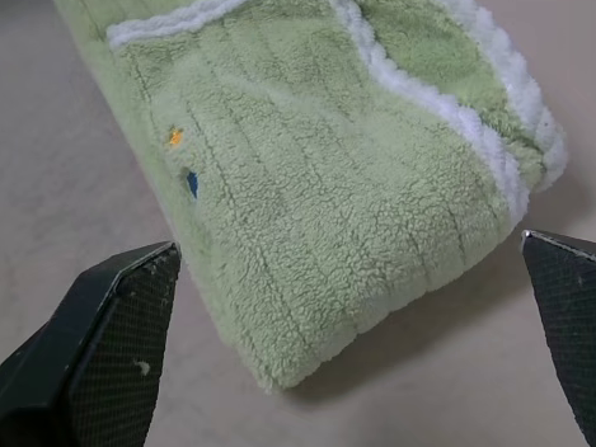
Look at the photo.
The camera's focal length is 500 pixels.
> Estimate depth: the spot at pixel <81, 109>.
Depth: 209 mm.
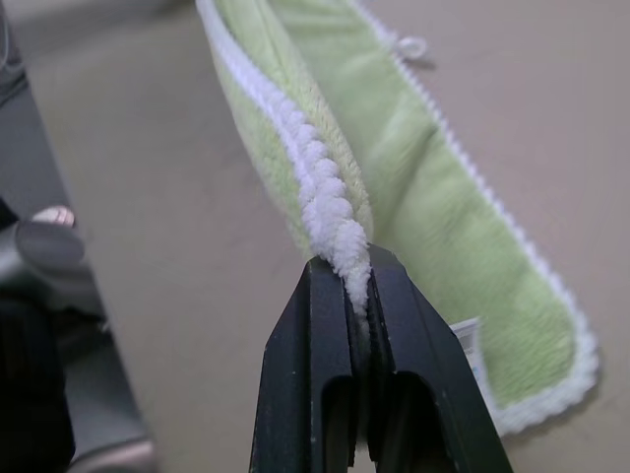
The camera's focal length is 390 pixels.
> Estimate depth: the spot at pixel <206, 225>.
Depth: 211 mm.
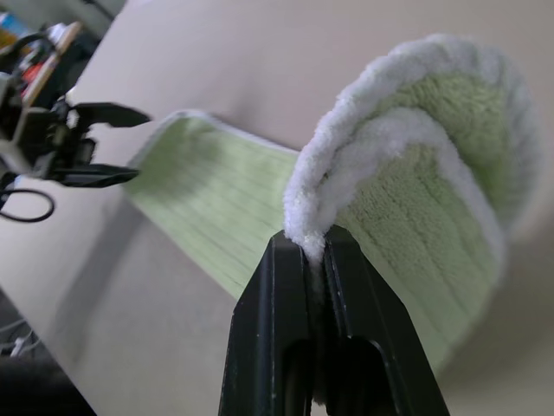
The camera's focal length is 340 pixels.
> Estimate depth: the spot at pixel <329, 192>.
Depth: 84 mm.
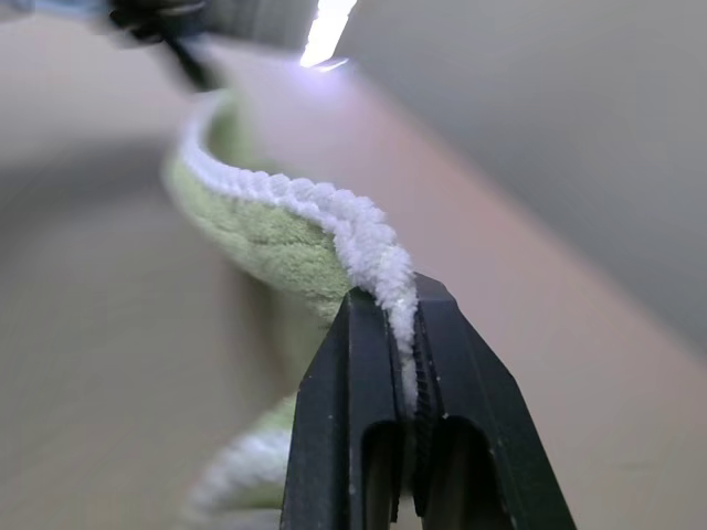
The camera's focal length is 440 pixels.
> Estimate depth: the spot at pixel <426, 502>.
Depth: 65 mm.
